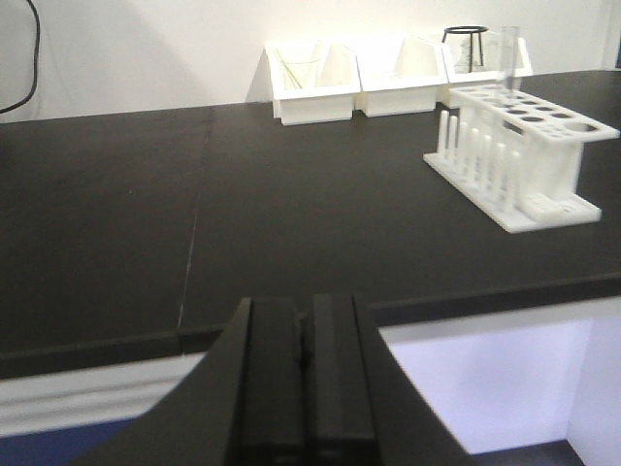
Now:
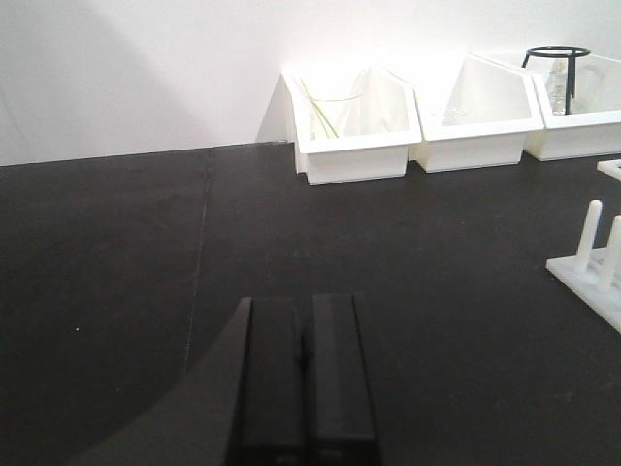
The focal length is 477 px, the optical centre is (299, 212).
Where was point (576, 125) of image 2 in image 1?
[471, 80]
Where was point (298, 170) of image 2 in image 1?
[275, 116]
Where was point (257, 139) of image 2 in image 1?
[246, 99]
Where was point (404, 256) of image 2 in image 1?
[338, 157]
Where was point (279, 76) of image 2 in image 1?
[263, 50]
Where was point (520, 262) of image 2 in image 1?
[410, 158]
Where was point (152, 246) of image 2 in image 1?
[173, 157]
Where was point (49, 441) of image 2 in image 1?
[125, 228]
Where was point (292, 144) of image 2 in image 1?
[271, 101]
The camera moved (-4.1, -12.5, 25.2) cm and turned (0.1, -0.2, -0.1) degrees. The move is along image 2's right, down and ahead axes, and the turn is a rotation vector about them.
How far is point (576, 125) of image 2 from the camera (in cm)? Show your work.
In image 1: (471, 80)
Lens distortion: small
With the camera's turn undone = (471, 80) rotated by (-0.1, 0.2, 0.1) degrees = (473, 81)
Parallax in x = 473 - 576 = -103 px
Pixels from centre = 473 - 299 = 174 px
Depth = (focal length * move right - pixels from centre * move ahead) / parallax = (477 * (-4.1) - 174 * 25.2) / (-103) = (-1955.7 - 4384.8) / (-103) = -6340.5 / (-103) = 61.6 cm
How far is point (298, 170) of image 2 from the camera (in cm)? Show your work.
In image 1: (275, 116)
Lens distortion: small
With the camera's turn undone = (275, 116) rotated by (-0.1, 0.2, 0.1) degrees = (277, 117)
Parallax in y = 117 - 170 = -53 px
Pixels from centre = 117 - 212 = -95 px
Depth = (focal length * move down - pixels from centre * move ahead) / parallax = (477 * (-12.5) - (-95) * 25.2) / (-53) = (-5962.5 - (-2394)) / (-53) = -3568.5 / (-53) = 67.3 cm
